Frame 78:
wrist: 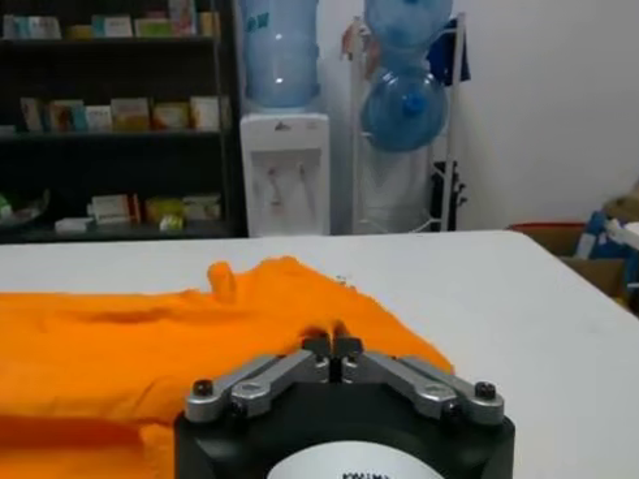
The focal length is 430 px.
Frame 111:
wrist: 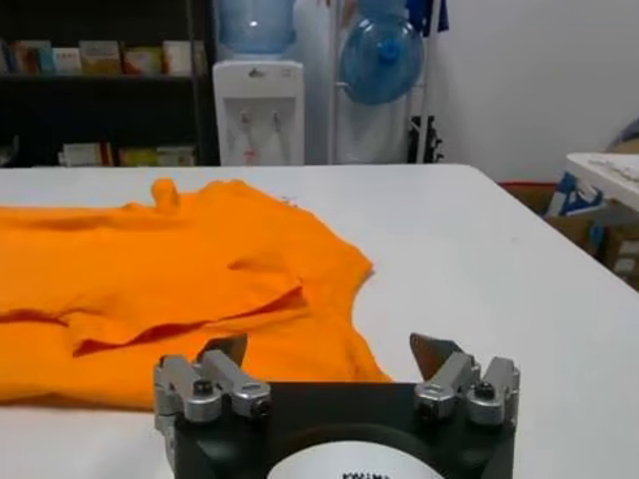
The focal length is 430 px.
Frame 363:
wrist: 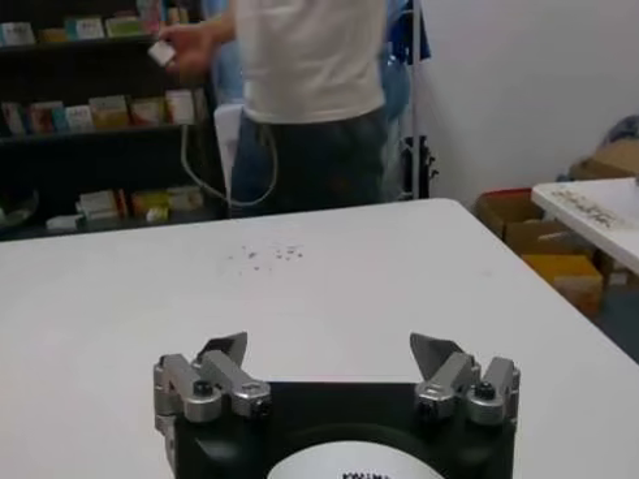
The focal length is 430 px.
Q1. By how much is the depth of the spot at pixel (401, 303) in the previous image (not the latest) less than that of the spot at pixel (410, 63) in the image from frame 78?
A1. 116 centimeters

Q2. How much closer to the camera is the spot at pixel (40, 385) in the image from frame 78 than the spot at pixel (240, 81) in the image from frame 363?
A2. 124 centimeters

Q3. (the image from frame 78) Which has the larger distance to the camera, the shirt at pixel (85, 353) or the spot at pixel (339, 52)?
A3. The spot at pixel (339, 52)

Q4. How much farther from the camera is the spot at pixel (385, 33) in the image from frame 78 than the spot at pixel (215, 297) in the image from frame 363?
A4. 84 centimeters

